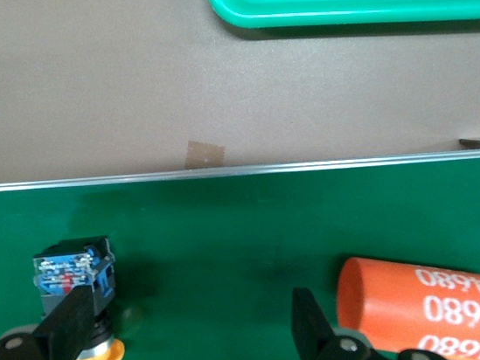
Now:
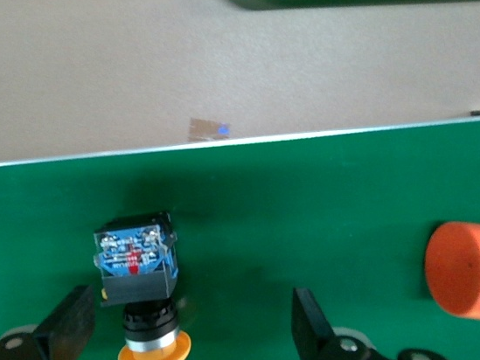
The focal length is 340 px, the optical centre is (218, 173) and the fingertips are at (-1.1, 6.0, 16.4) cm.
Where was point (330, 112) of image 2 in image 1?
[320, 137]
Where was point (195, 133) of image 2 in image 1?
[192, 154]
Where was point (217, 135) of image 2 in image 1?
[213, 157]
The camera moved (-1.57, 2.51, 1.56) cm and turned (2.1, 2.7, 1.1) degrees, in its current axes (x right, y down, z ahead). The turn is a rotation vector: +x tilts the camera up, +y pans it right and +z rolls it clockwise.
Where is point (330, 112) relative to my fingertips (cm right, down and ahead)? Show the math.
Same point in image 1: (320, 137)
Lens distortion: small
Without the rotation = (320, 137) rotated by (-2.1, -2.7, -1.1) degrees = (302, 148)
Shift in y = 148 - 112 = 36 px
Pixels from centre = 148 - 173 = -25 px
Depth = (focal length × move down - pixels from centre × move ahead) / shift = (340 × 2.51 - (-25) × 1.56) / 36 = (853.4 - (-39)) / 36 = 892.4 / 36 = 24.8 cm
Right of the camera = (x - centre x) × depth / focal length = (330 - 218) × 24.8 / 340 = 8.2 cm
Down from the camera = (y - centre y) × depth / focal length = (112 - 173) × 24.8 / 340 = -4.4 cm
Offset = (right, down, depth) - fingertips = (8.2, -4.4, 24.8) - (-1.1, 6.0, 16.4) = (9.3, -10.4, 8.4) cm
Between the fingers? no
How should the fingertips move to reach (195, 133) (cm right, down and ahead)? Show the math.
Same point in image 1: (192, 154)
Lens distortion: small
Without the rotation = (192, 154) rotated by (-2.1, -2.7, -1.1) degrees = (176, 167)
Shift in y = 167 - 133 = 34 px
Pixels from centre = 167 - 173 = -6 px
Depth = (focal length × move down - pixels from centre × move ahead) / shift = (340 × 2.51 - (-6) × 1.56) / 34 = (853.4 - (-9.36)) / 34 = 862.76 / 34 = 25.4 cm
Right of the camera = (x - centre x) × depth / focal length = (195 - 218) × 25.4 / 340 = -1.7 cm
Down from the camera = (y - centre y) × depth / focal length = (133 - 173) × 25.4 / 340 = -3.0 cm
Offset = (right, down, depth) - fingertips = (-1.7, -3.0, 25.4) - (-1.1, 6.0, 16.4) = (-0.6, -9.0, 9.0) cm
Between the fingers? no
